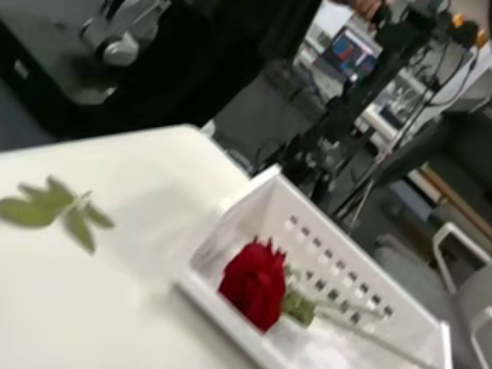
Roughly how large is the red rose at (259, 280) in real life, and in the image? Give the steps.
True size ≈ 7.8 cm
Endpoints: (235, 257), (281, 301)
Apparent size = √((281 - 235)² + (301 - 257)²) = 64 px
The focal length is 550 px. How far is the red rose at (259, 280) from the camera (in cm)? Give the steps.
Depth = focal length · true size / apparent size = 550 · 7.8 / 64 = 67.0 cm
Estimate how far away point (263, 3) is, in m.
1.643
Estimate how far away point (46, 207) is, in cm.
63.5
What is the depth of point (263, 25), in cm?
167.8
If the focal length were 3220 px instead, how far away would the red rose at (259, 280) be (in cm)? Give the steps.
Depth = focal length · true size / apparent size = 3220 · 7.8 / 64 = 392.4 cm
